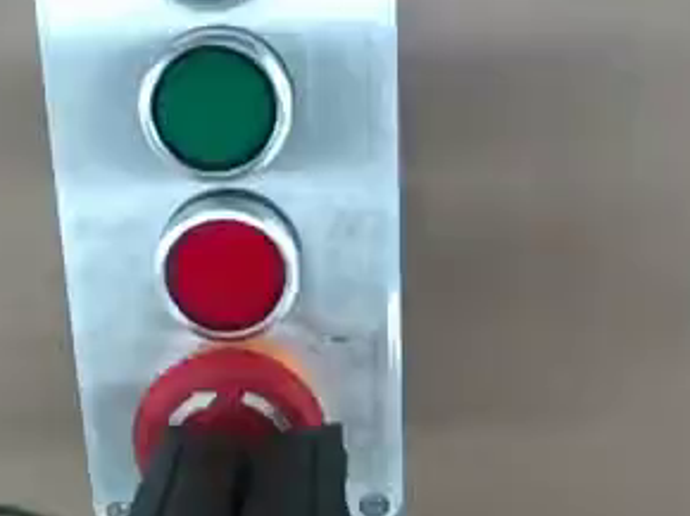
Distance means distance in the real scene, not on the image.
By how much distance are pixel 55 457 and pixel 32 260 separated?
6.4cm

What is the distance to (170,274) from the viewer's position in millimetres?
181

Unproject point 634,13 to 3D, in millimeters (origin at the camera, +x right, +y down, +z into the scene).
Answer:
(77, -66, 244)

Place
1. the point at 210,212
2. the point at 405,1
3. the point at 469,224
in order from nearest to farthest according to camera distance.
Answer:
1. the point at 210,212
2. the point at 405,1
3. the point at 469,224

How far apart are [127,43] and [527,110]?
120 millimetres

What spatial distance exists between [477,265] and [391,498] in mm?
80

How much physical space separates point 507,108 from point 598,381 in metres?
0.088

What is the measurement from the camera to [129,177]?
0.597ft

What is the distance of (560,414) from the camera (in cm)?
28.3

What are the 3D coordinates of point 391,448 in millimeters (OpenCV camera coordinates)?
(10, 42, 207)

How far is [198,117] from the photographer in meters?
0.171

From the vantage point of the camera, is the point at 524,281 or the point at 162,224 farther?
the point at 524,281

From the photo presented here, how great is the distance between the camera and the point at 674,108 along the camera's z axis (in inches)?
9.95

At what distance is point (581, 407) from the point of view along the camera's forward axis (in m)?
0.282

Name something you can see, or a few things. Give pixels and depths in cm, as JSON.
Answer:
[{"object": "flat red button", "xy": [229, 274], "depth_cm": 18.0}, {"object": "green button", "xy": [215, 110], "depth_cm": 17.1}, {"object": "white button box", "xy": [350, 60], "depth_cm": 17.7}, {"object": "red emergency stop button", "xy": [229, 395], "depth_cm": 17.6}]

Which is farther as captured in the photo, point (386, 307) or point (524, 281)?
point (524, 281)

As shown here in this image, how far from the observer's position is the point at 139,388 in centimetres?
19.6

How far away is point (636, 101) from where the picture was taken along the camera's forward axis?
0.252 meters
